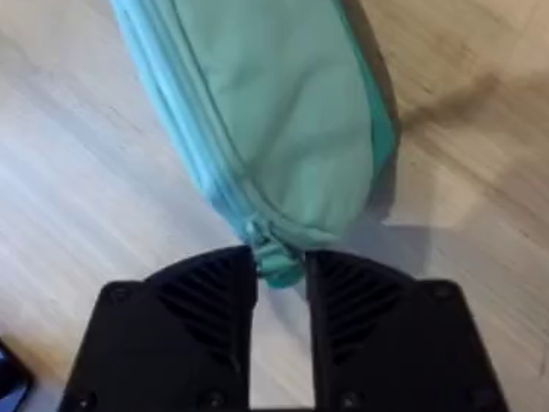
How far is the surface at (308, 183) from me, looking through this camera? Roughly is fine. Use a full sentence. The range from the camera to the surface at (308, 183) is 21 cm.
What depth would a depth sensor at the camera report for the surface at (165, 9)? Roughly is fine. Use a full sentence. In camera coordinates, the surface at (165, 9) has a depth of 18 cm.
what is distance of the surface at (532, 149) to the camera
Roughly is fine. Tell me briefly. The camera depth at the surface at (532, 149) is 23 cm.
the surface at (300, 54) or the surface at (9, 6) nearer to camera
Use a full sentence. Of the surface at (300, 54) and the surface at (9, 6), the camera is closer to the surface at (300, 54).
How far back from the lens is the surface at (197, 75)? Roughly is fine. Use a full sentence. Relative to the camera, the surface at (197, 75) sits at a depth of 19 cm.
